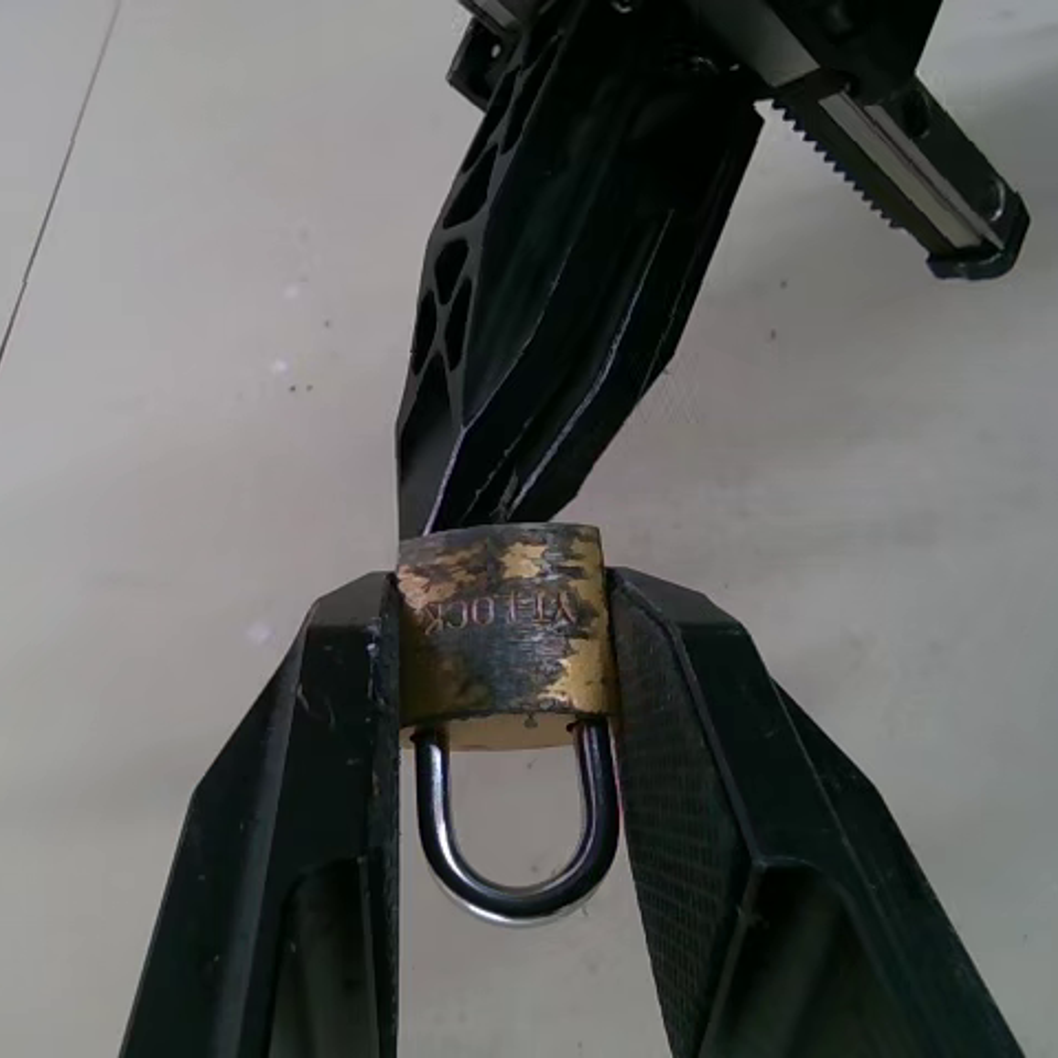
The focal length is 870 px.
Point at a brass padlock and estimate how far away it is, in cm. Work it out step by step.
Position in the image: (508, 640)
Opposite edges: (505, 525), (511, 922)
Span in the image = sqrt((511 - 505)**2 + (922 - 525)**2) = 397 px
Physical span ~ 4.0 cm
Depth = focal length * physical span / span in the image = 870 * 4.0 / 397 = 8.8 cm
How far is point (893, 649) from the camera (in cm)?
17.6
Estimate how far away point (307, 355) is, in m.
0.261
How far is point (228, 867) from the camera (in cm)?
6.1
